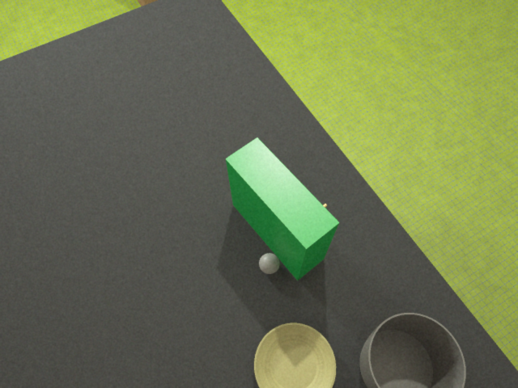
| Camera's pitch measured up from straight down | 27 deg |
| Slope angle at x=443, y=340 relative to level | 87 deg |
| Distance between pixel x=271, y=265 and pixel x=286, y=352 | 157 millimetres |
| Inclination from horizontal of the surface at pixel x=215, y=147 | 0 deg |
